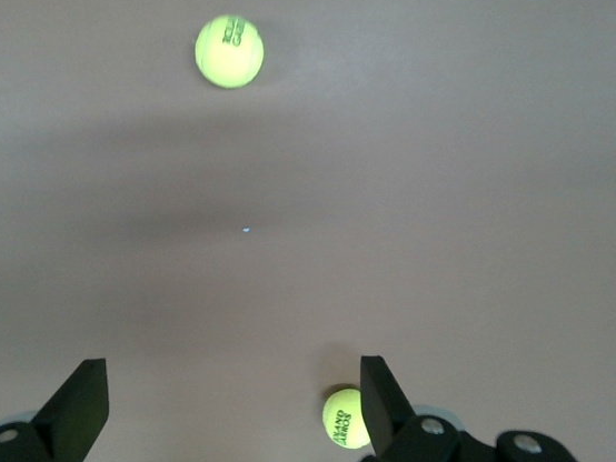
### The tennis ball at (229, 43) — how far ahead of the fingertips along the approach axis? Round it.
10 in or so.

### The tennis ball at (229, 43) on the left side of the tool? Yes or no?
Yes.

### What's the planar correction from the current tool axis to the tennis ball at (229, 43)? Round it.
It's 1 in left and 7 in up in the gripper's frame.

